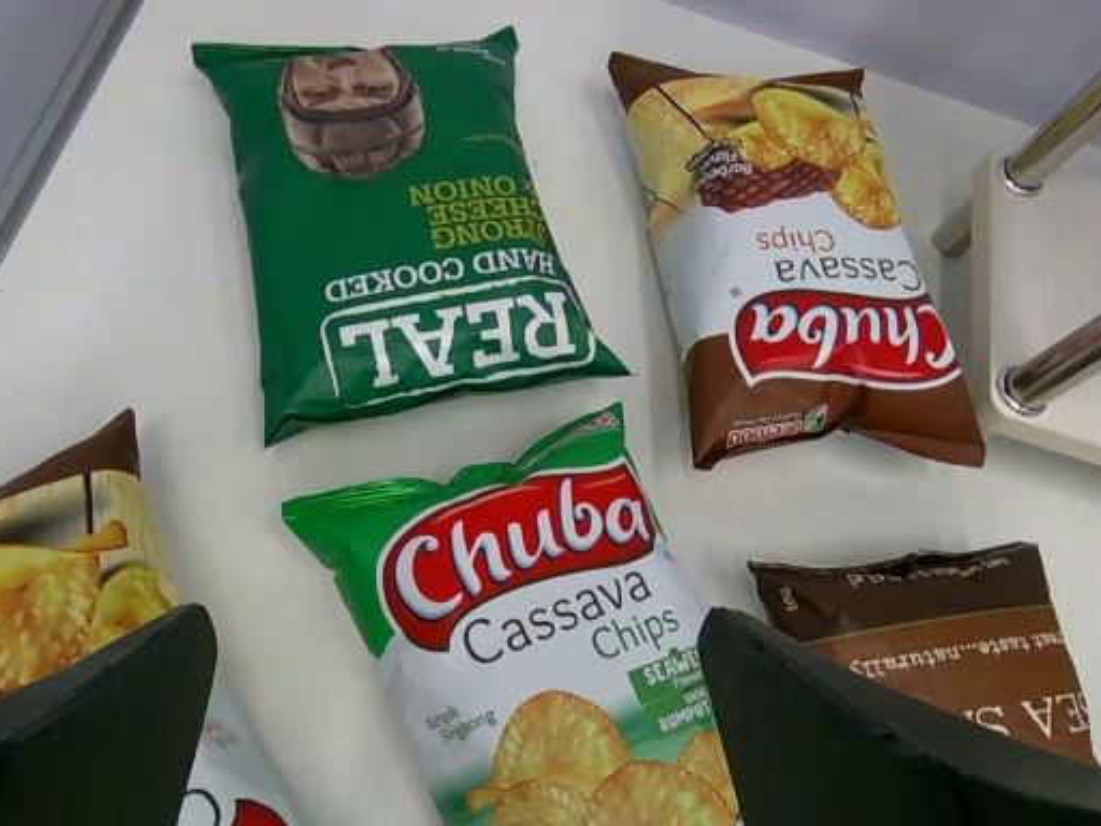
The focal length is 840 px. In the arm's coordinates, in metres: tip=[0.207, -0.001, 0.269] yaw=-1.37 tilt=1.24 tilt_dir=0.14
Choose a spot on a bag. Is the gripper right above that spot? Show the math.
Bag: at (411, 278)
Going straight down, the gripper lands at: (373, 763)
Offset right in the image ~ 0.004 m
Offset up in the image ~ 0.228 m
Image right, in the arm's axes = (cos(yaw), sin(yaw)) = (cos(-1.37), sin(-1.37)) = (0.199, -0.980)
Image up, in the arm's axes = (-sin(yaw), cos(yaw)) = (0.980, 0.199)
Move = offset right * image right + offset up * image up = 0.004 * (0.199, -0.980) + 0.228 * (0.980, 0.199) = (0.224, 0.041) m
Target = tip + move = (0.207, -0.001) + (0.224, 0.041) = (0.431, 0.040) m
Length of the move = sqrt(0.224**2 + 0.041**2) = 0.228 m
Lined up (within 0.02 m)? 0.228 >= 0.02, so no
